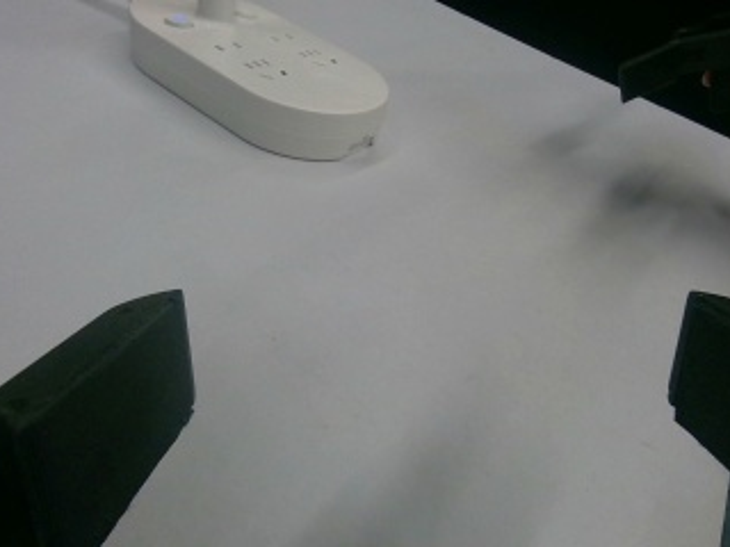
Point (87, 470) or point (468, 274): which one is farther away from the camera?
point (468, 274)
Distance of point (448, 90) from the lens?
40.3 centimetres
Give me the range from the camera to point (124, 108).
27.6 centimetres
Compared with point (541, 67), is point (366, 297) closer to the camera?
yes
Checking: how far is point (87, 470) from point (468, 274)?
19.9 centimetres
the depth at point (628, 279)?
27.1 centimetres
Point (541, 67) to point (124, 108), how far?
40.6 centimetres
